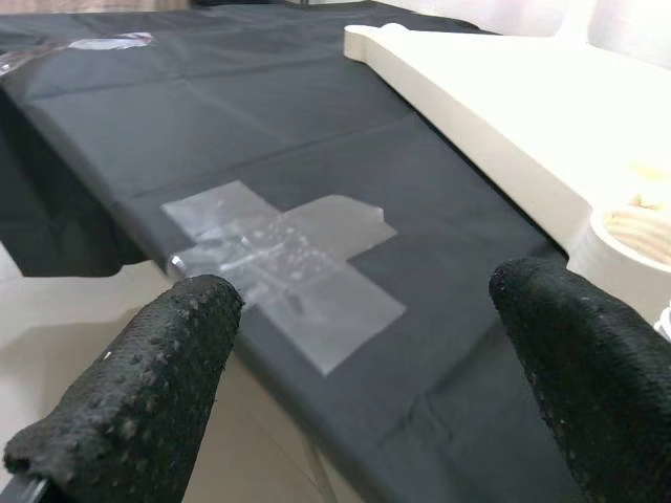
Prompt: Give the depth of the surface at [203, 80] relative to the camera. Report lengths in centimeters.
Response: 45.5

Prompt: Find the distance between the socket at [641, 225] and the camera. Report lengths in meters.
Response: 0.207

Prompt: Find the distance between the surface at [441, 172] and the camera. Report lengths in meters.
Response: 0.334

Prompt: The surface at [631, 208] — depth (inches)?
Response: 8.3

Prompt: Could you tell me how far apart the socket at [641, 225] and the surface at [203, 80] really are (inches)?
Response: 16.6

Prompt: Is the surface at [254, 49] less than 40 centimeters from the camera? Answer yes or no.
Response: no

